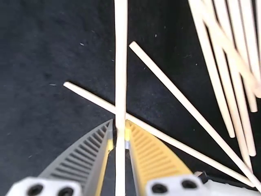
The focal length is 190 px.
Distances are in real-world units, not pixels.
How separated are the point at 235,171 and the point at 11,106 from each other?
214 millimetres

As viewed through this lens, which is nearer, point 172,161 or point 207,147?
point 172,161

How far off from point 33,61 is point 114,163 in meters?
0.116

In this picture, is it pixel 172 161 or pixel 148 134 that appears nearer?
pixel 172 161

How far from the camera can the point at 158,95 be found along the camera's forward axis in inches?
6.06

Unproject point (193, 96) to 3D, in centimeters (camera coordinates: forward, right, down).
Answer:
(15.1, 5.5, 0.1)

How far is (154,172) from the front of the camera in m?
0.083

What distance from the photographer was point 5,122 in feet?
0.587

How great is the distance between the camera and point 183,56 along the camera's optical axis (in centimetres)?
14.2

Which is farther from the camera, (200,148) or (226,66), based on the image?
(200,148)

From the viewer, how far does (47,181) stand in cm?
7.3

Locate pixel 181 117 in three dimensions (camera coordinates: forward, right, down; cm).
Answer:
(15.7, 4.7, 1.8)

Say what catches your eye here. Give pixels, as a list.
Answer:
- single chopstick [121,49]

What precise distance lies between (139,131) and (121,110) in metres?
0.019

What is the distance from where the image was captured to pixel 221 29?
131 mm

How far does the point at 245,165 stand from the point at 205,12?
134 mm

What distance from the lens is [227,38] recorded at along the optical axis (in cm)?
13.3

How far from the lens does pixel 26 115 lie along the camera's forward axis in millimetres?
174
